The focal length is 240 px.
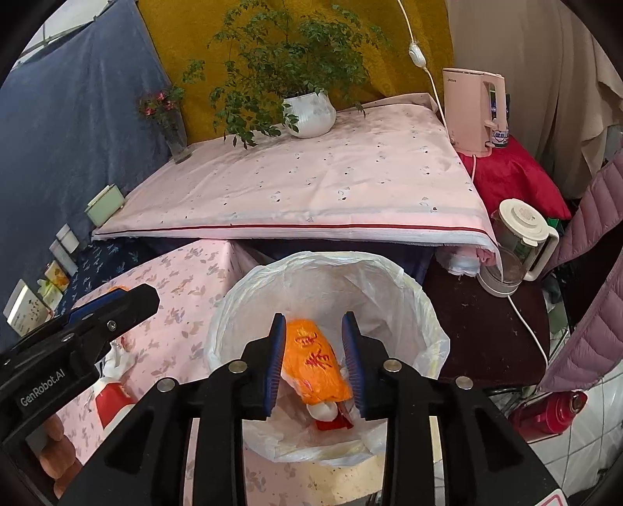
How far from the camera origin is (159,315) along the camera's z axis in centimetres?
33.6

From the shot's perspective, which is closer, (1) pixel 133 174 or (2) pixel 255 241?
(2) pixel 255 241

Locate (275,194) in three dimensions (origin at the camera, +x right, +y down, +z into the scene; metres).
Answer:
(-0.069, -0.124, 0.429)

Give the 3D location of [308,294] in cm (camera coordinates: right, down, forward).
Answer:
(-0.7, 4.8, 35.2)

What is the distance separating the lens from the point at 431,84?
1.835 feet

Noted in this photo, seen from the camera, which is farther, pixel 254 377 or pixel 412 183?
pixel 412 183

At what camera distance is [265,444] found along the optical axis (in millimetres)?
162

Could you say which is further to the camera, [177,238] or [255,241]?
[177,238]

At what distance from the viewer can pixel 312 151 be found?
1.813ft

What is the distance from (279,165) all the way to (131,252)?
69.6 cm

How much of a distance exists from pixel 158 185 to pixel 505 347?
124.5cm

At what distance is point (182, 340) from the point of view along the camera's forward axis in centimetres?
28.7

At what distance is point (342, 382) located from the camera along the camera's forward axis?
0.29m

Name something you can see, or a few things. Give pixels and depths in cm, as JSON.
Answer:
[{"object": "lined bin", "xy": [389, 288], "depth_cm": 28.2}, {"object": "dropped orange bag", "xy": [317, 362], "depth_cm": 30.0}]

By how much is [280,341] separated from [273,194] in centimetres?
37.2

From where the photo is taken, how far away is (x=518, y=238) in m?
0.35

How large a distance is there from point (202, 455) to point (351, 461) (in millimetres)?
165

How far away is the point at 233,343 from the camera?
10.72 inches
